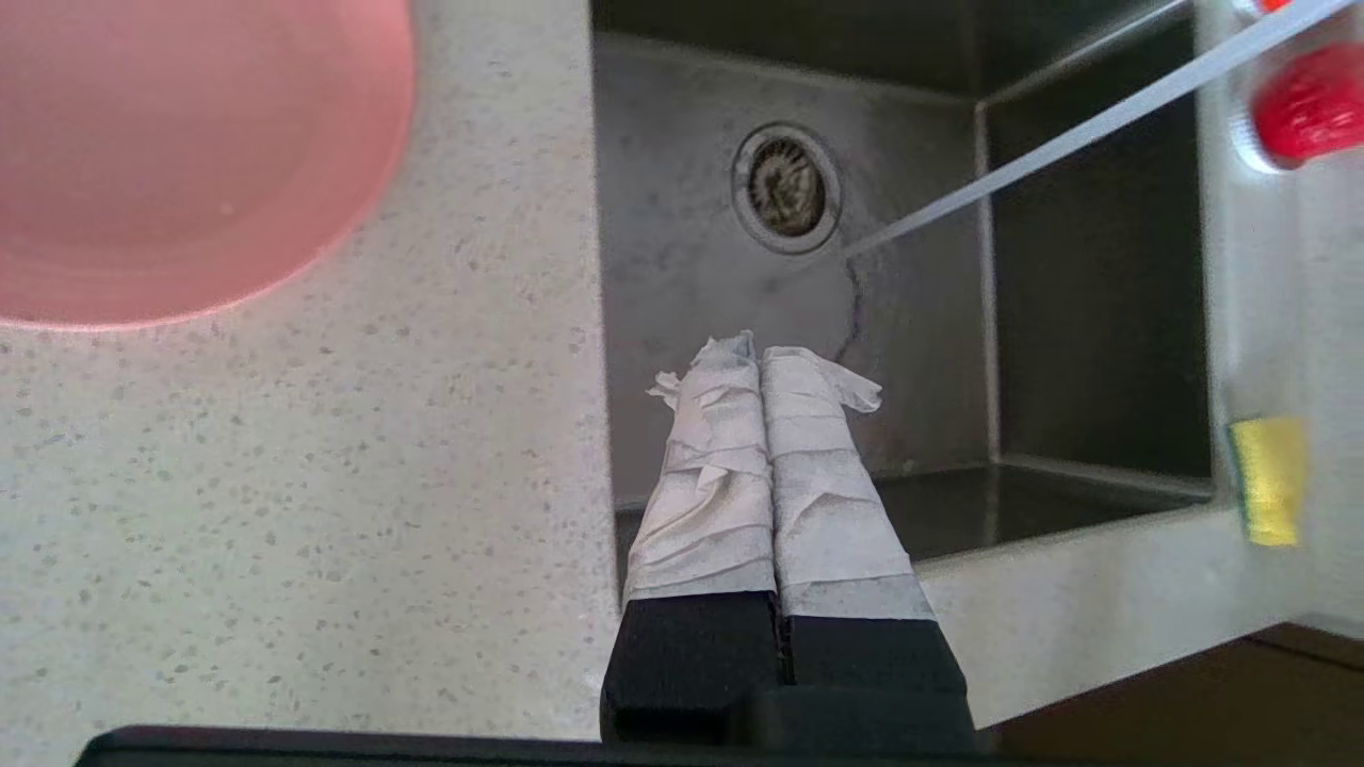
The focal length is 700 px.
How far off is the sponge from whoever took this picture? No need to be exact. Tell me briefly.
The sponge is at a depth of 51 cm.
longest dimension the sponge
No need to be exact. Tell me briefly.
Tip to tip, the sponge measures about 10 cm.
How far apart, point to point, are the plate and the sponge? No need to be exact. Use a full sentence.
In the real scene, the plate and the sponge are separated by 68 cm, point to point.
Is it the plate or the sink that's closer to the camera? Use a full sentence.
Looking at the plate and the sink, what sits nearer the lens is the plate.
